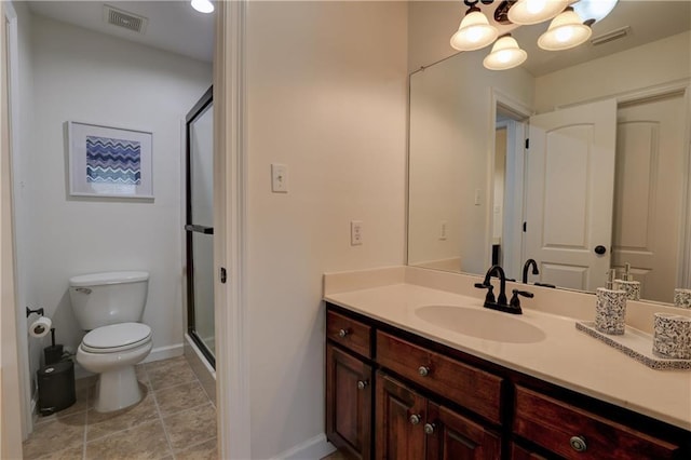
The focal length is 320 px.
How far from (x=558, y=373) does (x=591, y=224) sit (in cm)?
71

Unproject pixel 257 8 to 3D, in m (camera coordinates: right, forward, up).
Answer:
(-0.35, 1.28, 0.89)

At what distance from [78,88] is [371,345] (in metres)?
2.58

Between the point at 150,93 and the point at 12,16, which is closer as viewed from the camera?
the point at 12,16

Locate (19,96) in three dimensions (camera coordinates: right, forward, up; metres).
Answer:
(-1.77, 1.73, 0.73)

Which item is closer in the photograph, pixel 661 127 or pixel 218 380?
pixel 661 127

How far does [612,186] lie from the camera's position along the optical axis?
1.15 metres

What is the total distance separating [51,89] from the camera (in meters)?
2.11

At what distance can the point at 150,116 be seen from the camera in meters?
2.44

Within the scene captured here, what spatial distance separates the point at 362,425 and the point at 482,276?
2.77ft

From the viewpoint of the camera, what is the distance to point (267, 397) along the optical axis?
4.50 ft

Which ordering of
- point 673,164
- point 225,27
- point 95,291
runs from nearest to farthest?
point 673,164, point 225,27, point 95,291

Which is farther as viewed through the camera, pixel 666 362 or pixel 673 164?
pixel 673 164

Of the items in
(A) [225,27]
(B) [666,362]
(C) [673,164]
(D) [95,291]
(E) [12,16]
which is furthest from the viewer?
(D) [95,291]

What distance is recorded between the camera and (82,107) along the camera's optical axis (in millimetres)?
2209

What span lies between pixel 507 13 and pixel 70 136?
267 centimetres

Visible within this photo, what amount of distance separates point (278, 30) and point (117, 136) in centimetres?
171

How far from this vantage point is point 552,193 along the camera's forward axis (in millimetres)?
1315

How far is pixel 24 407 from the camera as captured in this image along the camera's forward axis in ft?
5.24

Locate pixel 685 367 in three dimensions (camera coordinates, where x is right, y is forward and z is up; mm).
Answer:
(815, 764, -330)

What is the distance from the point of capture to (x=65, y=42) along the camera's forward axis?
7.04 feet

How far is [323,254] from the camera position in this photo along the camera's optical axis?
59.2 inches

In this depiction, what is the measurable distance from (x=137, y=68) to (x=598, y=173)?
2947mm
